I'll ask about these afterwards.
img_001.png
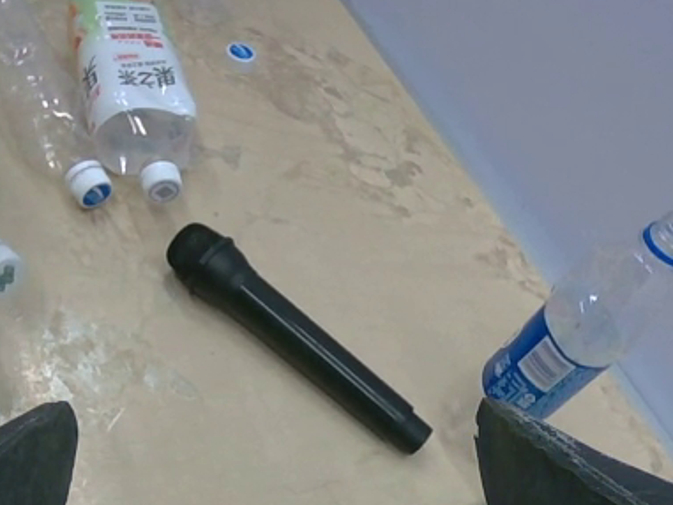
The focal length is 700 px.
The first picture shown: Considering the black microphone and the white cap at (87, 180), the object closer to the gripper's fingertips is the black microphone.
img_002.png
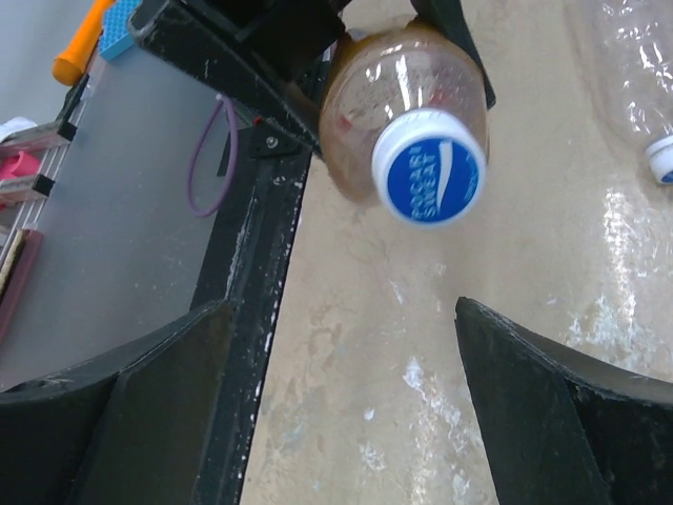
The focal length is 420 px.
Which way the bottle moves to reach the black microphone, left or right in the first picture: left.
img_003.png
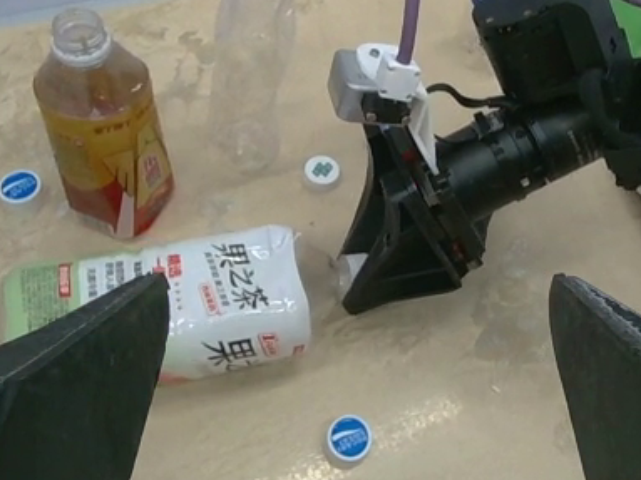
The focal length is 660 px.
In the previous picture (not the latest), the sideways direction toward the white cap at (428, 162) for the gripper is right.
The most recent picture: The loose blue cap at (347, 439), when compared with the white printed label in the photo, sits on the right.
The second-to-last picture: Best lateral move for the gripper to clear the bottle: left.
